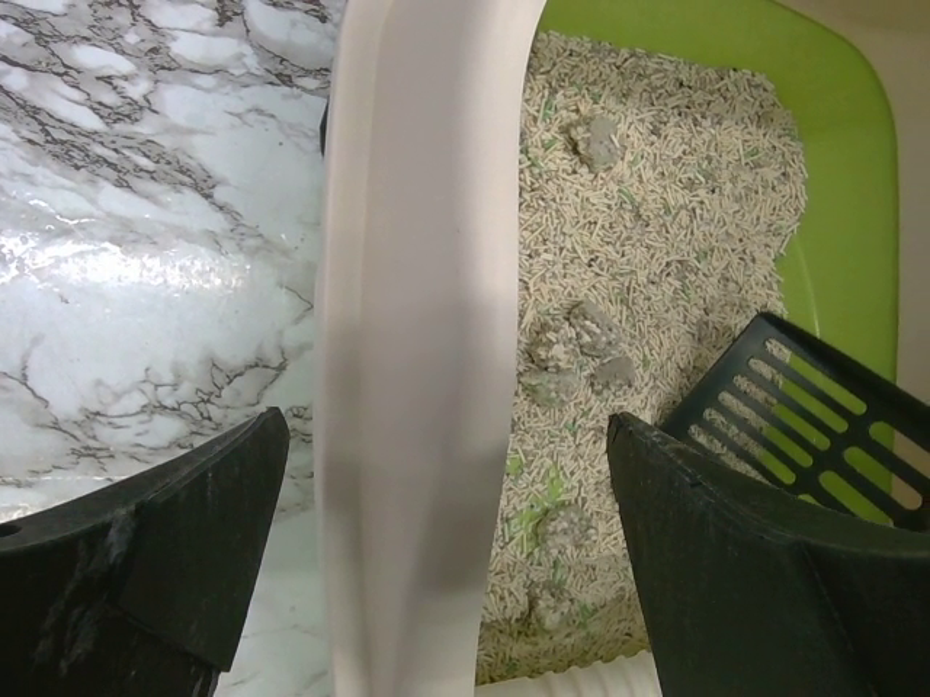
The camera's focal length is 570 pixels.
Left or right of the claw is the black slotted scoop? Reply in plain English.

From the hand's current position, the black slotted scoop is to the right.

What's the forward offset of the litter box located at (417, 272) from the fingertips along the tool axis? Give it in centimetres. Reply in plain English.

Counting only the direction the gripper points, the litter box is ahead of the jaw tips by 2.9 cm.

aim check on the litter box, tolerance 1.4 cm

nope

